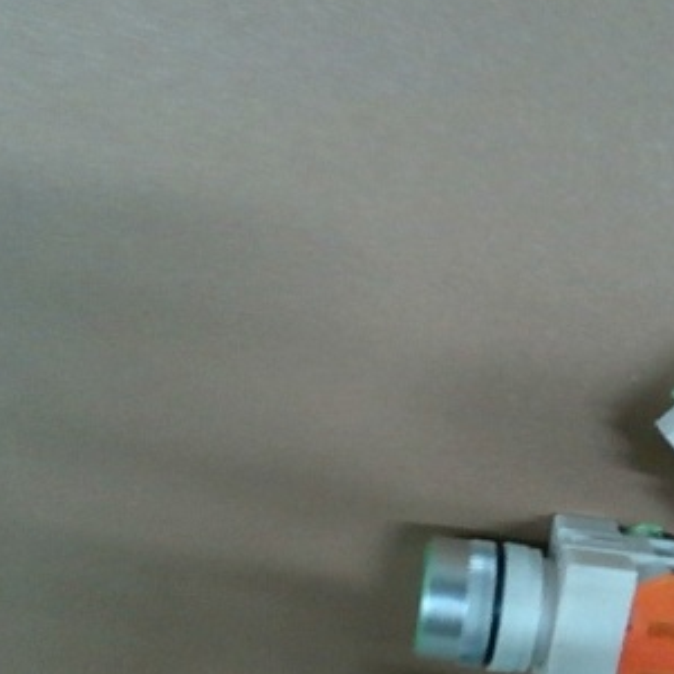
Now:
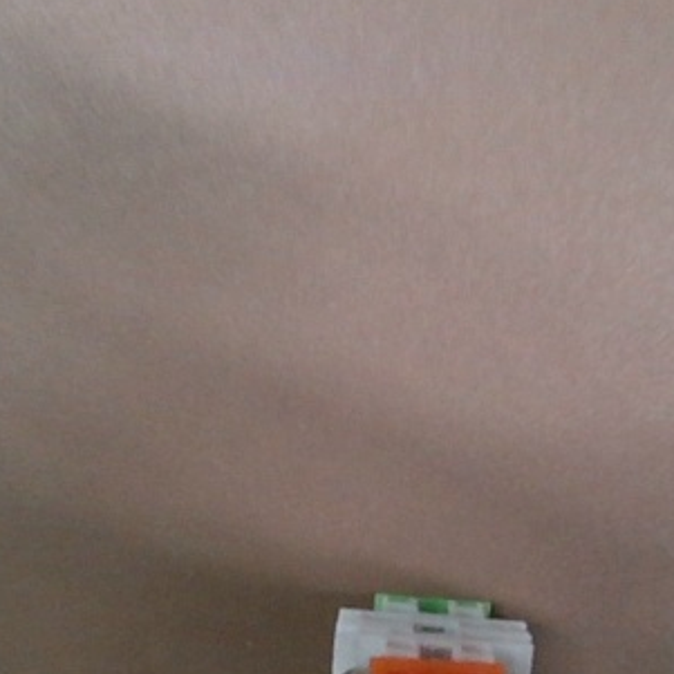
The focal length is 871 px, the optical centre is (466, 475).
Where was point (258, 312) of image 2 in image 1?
[604, 40]
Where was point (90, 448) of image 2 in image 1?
[466, 211]
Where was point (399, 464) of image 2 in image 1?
out of view
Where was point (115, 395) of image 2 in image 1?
[482, 153]
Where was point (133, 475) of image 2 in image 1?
[507, 230]
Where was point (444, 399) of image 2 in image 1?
out of view
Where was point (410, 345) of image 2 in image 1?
out of view
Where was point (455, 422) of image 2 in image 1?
out of view
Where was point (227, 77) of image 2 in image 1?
out of view
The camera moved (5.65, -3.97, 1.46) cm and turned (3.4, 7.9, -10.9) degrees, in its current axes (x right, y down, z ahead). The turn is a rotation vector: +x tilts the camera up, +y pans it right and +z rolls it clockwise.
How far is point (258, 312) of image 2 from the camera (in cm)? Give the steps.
Match in image 1: (604, 40)
Lens distortion: small
With the camera's turn undone = (604, 40) rotated by (-3.4, -7.9, 10.9) degrees = (553, 131)
Parallax in x = 553 - 258 = 295 px
Pixels from centre = 553 - 466 = 87 px
Depth = (focal length * move right - pixels from centre * move ahead) / parallax = (871 * 5.65 - 87 * 1.46) / 295 = (4921.15 - 127.02) / 295 = 4794.13 / 295 = 16.3 cm
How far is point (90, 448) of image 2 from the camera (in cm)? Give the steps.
Match in image 1: (466, 211)
Lens distortion: small
With the camera's turn undone = (466, 211) rotated by (-3.4, -7.9, 10.9) degrees = (392, 258)
Parallax in x = 392 - 90 = 302 px
Pixels from centre = 392 - 466 = -74 px
Depth = (focal length * move right - pixels from centre * move ahead) / parallax = (871 * 5.65 - (-74) * 1.46) / 302 = (4921.15 - (-108.04)) / 302 = 5029.19 / 302 = 16.7 cm
